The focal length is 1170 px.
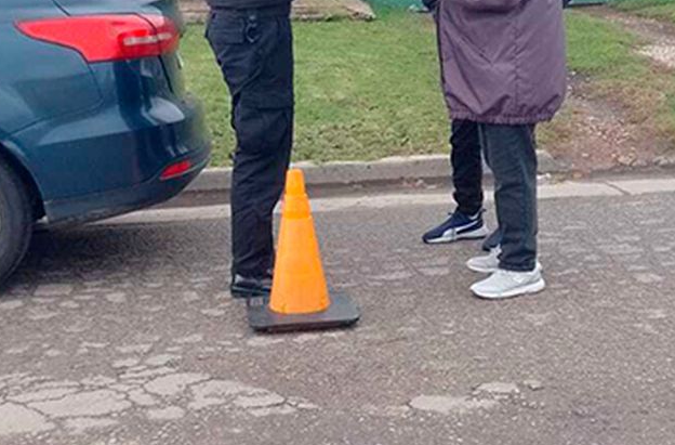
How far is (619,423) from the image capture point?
348cm

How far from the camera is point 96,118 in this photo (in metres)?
4.62

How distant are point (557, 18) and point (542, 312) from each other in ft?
3.69

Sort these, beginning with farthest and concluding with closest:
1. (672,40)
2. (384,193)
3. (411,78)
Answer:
(672,40)
(411,78)
(384,193)

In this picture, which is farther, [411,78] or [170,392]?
[411,78]

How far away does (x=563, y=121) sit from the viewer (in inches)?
287

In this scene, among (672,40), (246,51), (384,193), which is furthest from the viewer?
(672,40)

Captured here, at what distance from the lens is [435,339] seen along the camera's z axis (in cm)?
419

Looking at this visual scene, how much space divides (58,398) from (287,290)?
965 mm

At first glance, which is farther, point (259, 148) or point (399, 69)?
point (399, 69)

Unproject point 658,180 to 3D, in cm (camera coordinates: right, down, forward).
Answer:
(178, -24, 642)

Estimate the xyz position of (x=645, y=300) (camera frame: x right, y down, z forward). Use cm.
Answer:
(119, 30, 450)

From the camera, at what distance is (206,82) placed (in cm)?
806

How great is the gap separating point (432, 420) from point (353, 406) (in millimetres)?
267

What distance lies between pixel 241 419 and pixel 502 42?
1.74m

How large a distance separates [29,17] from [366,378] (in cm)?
198

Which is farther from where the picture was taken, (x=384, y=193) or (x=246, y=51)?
(x=384, y=193)

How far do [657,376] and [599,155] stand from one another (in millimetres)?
3160

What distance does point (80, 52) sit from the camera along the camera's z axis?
4.60 meters

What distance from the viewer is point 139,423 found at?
11.9 ft

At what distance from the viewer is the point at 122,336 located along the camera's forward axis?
14.2 feet

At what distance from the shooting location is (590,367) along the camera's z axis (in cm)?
389

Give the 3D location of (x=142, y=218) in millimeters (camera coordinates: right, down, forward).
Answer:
(-984, -25, 5945)
